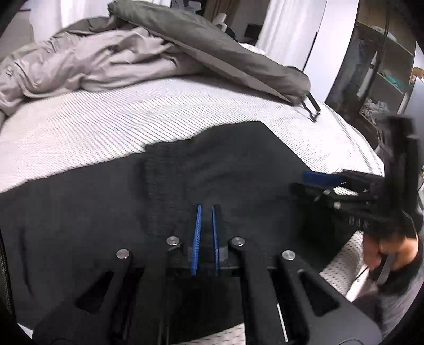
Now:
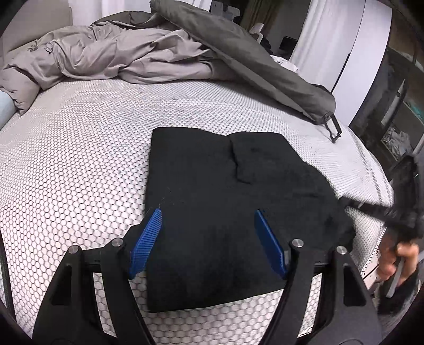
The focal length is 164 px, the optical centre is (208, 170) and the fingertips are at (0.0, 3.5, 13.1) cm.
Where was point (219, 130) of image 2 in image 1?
[191, 127]
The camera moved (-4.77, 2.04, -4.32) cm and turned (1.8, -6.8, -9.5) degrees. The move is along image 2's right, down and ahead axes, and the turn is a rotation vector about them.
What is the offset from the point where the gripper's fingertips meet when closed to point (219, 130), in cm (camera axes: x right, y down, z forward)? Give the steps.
Match in image 1: (191, 127)
Lens distortion: small
Corrected for the turn = (191, 127) rotated by (-1.8, 6.8, 9.5) degrees = (217, 132)
Parallax in x = 217 - 219 = -2 px, too small to triangulate
Estimated depth ≈ 35.6 cm
Right of the camera ≈ 2.4 cm
Down from the camera ≈ -8.9 cm
Offset = (right, down, depth) - fingertips = (2.4, -8.9, 35.6) - (0.0, 3.5, 13.1) = (2.4, -12.4, 22.5) cm
Between the fingers? no
